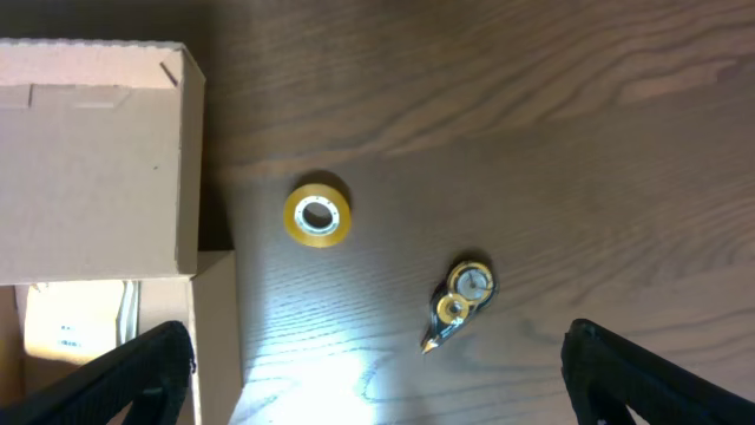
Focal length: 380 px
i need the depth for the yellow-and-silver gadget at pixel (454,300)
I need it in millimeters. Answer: Approximately 346mm.
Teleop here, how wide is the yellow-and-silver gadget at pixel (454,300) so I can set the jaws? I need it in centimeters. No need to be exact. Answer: Approximately 4cm.
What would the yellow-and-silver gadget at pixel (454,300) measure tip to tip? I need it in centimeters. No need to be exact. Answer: Approximately 8cm.
